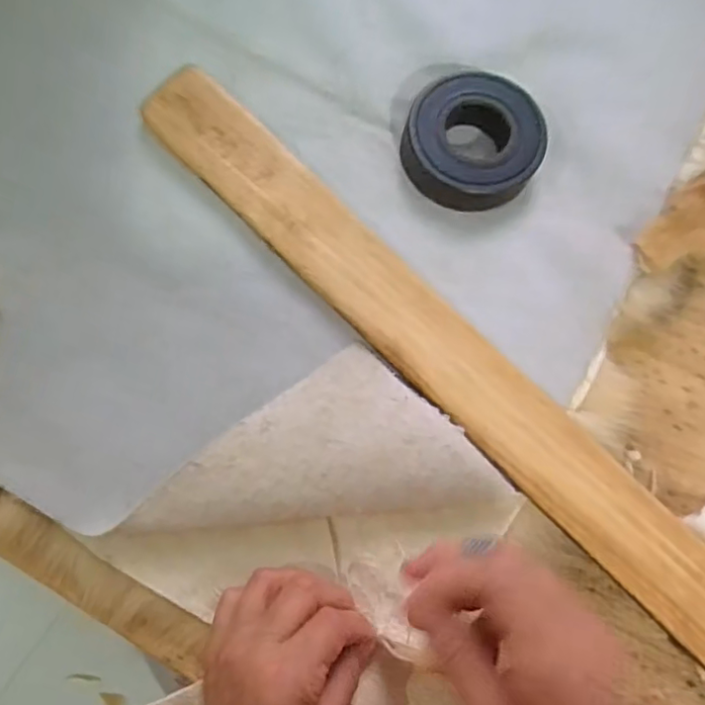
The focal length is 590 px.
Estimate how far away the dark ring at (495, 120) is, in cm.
38.1
